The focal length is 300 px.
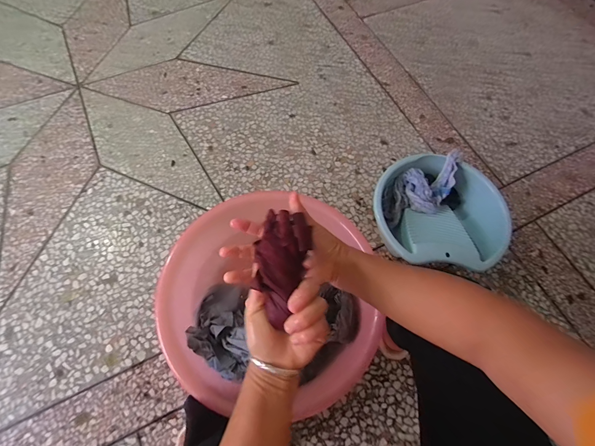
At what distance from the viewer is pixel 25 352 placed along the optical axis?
2.441ft

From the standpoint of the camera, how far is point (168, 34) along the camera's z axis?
4.085ft

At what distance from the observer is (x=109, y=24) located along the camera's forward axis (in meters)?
1.264

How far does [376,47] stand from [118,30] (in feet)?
3.544

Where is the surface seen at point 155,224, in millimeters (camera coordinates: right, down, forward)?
(-424, 5, 891)

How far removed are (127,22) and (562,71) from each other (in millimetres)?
1765

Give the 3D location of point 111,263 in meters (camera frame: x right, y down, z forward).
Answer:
(-0.523, 0.114, 0.839)

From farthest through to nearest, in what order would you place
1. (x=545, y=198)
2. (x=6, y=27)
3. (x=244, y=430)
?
(x=6, y=27) > (x=545, y=198) > (x=244, y=430)

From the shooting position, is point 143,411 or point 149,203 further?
point 149,203

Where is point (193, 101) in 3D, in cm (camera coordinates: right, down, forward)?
(-38.4, -44.7, 110.1)

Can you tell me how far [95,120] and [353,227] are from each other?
974 millimetres

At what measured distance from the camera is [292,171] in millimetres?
986

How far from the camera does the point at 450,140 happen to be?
3.410 feet

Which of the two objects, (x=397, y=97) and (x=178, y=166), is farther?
(x=397, y=97)

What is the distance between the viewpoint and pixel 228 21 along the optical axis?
128.8 centimetres

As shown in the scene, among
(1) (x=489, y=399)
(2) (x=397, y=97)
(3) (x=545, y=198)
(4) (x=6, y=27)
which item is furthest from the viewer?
(4) (x=6, y=27)

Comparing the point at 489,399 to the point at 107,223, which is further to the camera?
the point at 107,223

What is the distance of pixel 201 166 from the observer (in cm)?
98.4

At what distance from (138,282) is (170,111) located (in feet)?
2.019

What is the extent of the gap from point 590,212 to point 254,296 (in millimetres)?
1151

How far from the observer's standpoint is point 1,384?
717 mm

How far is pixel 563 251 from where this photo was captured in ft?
2.947

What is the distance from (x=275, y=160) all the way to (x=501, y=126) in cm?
80.3
